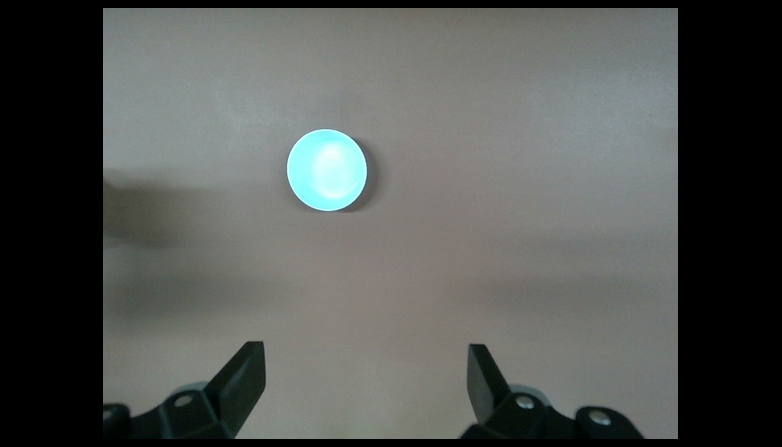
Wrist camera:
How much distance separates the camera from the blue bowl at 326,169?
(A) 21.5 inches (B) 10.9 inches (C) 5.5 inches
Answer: A
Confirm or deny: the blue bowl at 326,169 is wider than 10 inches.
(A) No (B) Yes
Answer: A
